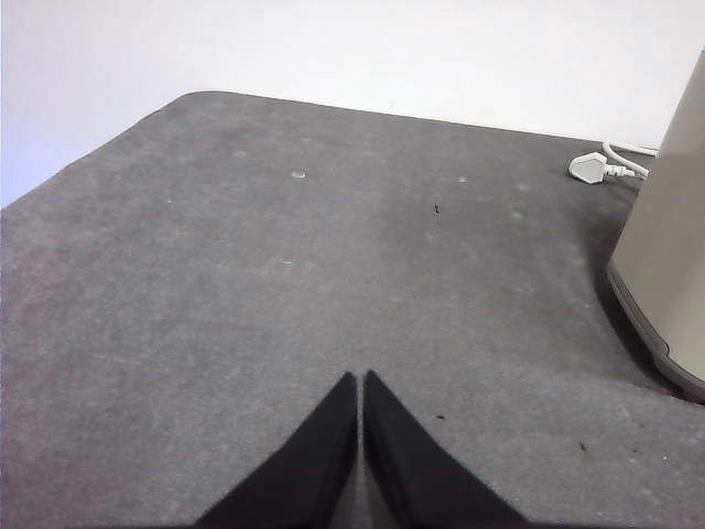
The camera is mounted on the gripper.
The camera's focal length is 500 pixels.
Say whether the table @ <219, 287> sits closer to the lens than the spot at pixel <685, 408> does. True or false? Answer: False.
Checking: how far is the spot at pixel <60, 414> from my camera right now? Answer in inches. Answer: Roughly 9.7 in from the viewpoint.
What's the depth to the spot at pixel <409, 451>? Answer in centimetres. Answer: The depth is 8.4 cm.
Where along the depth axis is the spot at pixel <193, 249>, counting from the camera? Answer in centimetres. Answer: I'd estimate 38.2 cm.
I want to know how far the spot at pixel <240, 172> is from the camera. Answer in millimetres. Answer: It's 509 mm away.
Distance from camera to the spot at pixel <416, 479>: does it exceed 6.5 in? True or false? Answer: False.
